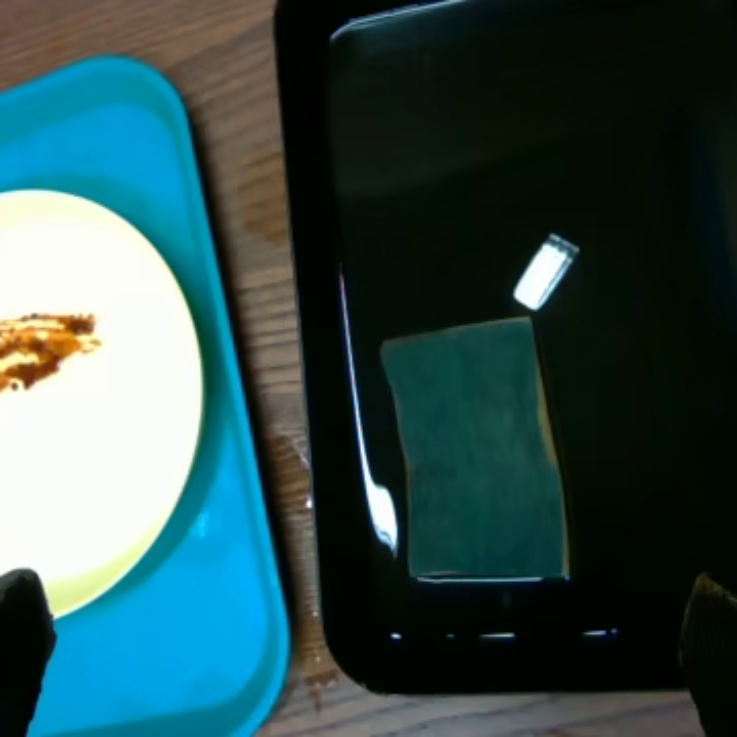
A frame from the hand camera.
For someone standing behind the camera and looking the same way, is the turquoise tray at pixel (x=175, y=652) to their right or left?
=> left
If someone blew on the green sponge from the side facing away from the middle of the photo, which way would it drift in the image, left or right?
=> left
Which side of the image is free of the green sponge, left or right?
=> left
